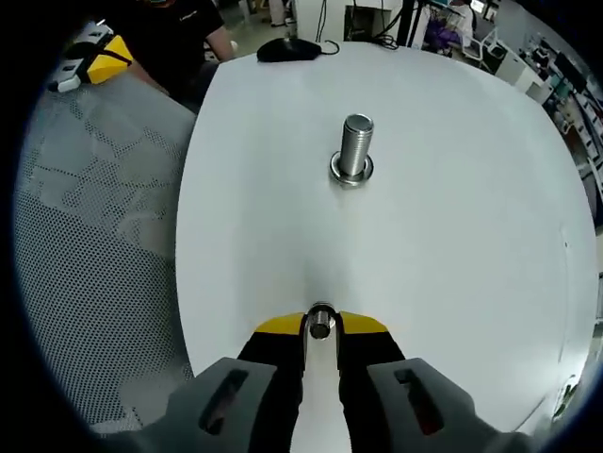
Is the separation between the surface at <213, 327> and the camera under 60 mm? No.
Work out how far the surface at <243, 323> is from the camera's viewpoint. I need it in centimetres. I'd estimate 13.9 cm.
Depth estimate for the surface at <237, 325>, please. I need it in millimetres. I'd say 138 mm.
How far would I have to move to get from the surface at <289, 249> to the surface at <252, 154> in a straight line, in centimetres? 10.5 cm or so.
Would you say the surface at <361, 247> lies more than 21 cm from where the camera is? No.
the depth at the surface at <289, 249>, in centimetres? Estimated at 15.5 cm.
